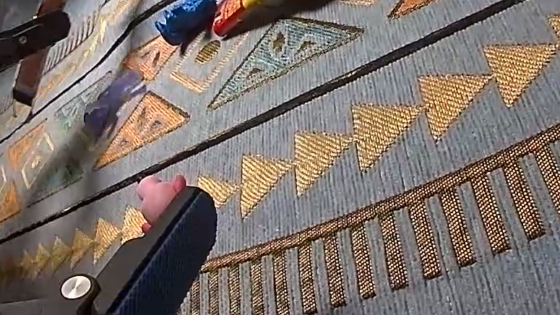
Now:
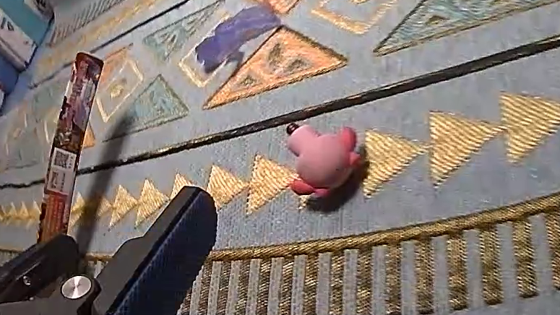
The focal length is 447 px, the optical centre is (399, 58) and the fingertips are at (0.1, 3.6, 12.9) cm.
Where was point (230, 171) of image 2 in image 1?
[109, 221]
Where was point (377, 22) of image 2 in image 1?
[213, 80]
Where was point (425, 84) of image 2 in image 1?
[241, 131]
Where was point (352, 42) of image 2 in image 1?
[194, 100]
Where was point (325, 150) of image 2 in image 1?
[162, 197]
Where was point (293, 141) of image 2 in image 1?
[141, 192]
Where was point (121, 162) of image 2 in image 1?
[39, 224]
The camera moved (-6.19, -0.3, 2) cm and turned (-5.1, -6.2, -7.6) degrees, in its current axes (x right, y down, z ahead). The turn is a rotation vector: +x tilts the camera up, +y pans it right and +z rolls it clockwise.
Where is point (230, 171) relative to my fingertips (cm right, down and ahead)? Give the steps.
Same point in image 1: (109, 221)
Lens distortion: too large to triangulate
Depth by eye ≈ 18.8 cm
Right of the camera ≈ -7.7 cm
Down from the camera ≈ 5.2 cm
Offset = (right, down, depth) - fingertips = (-7.7, 5.2, 18.8) - (0.1, 3.6, 12.9) = (-7.8, 1.6, 5.9) cm
Between the fingers? no
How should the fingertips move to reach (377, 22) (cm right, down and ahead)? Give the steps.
Same point in image 1: (213, 80)
Lens distortion: too large to triangulate
Depth by eye ≈ 20.7 cm
Right of the camera = (x - centre x) · depth / focal length = (377 - 399) · 20.7 / 447 = -1.0 cm
Down from the camera = (y - centre y) · depth / focal length = (22 - 58) · 20.7 / 447 = -1.7 cm
Offset = (right, down, depth) - fingertips = (-1.0, -1.7, 20.7) - (0.1, 3.6, 12.9) = (-1.1, -5.3, 7.8) cm
Between the fingers? no
